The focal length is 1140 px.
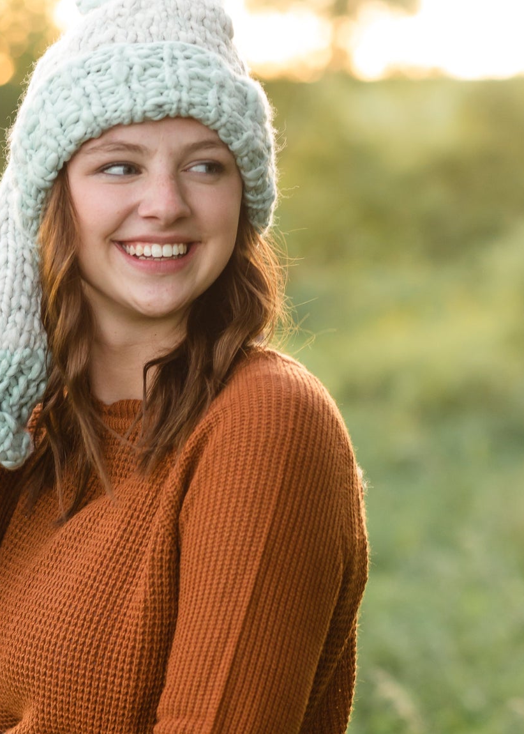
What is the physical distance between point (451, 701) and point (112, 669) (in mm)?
3236

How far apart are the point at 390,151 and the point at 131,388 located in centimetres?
1218

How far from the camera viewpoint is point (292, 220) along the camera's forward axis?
12700 mm

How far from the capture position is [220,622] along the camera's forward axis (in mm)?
1181

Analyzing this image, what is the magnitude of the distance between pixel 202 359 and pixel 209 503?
247 mm

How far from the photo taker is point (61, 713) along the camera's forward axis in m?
1.33

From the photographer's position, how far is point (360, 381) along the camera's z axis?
10343 millimetres

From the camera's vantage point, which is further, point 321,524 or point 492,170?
point 492,170

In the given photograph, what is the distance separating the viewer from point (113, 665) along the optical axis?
1.29m

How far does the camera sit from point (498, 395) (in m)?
9.74

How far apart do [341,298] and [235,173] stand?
11.0m

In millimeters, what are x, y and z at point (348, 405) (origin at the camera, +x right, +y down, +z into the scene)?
(756, 342, 10010)

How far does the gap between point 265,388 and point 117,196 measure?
0.33 metres

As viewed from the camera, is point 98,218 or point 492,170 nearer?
point 98,218

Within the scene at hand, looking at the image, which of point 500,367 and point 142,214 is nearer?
point 142,214

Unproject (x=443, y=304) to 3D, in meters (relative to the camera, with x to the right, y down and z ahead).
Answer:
(1.88, -0.64, 11.92)

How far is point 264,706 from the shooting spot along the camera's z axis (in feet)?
3.82

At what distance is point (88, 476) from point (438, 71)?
1217 cm

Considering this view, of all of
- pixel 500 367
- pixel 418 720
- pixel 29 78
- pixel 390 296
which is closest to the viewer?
pixel 29 78

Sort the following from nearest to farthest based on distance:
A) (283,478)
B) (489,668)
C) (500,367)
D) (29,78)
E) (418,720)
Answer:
1. (283,478)
2. (29,78)
3. (418,720)
4. (489,668)
5. (500,367)

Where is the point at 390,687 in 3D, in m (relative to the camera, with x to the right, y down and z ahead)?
(0.32, 0.79, 2.81)

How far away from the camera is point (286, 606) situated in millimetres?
1195

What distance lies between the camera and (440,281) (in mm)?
12363
